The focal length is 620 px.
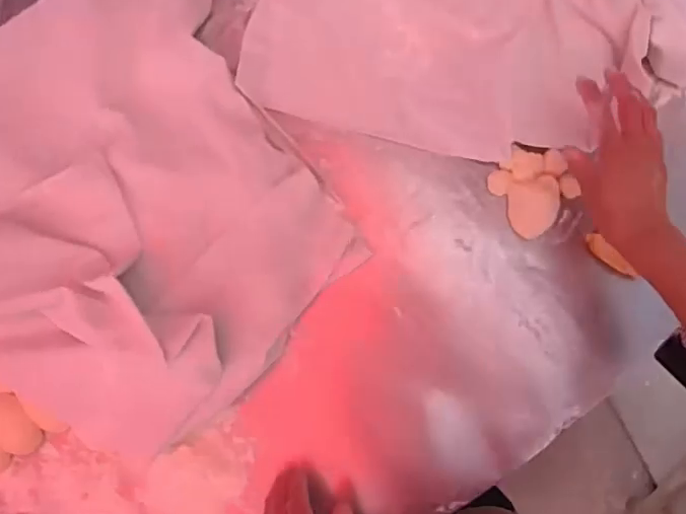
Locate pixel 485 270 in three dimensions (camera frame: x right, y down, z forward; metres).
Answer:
(0.138, 0.015, 0.593)

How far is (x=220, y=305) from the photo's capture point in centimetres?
57.2

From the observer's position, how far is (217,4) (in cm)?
62.9

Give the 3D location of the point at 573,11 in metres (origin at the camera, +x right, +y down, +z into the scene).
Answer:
(0.224, -0.225, 0.529)

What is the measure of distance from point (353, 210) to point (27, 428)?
1.383 feet

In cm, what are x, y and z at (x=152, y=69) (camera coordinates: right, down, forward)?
(-19.9, -19.4, 60.8)

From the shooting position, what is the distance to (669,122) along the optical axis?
606 mm

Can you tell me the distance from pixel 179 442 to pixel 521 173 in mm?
422

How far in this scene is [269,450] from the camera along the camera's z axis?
0.626 m

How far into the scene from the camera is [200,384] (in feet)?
1.781

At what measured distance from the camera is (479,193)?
0.597 metres

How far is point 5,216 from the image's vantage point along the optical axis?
0.578 meters

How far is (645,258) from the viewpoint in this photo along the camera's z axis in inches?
18.23

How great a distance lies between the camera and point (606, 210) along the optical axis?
0.481 m
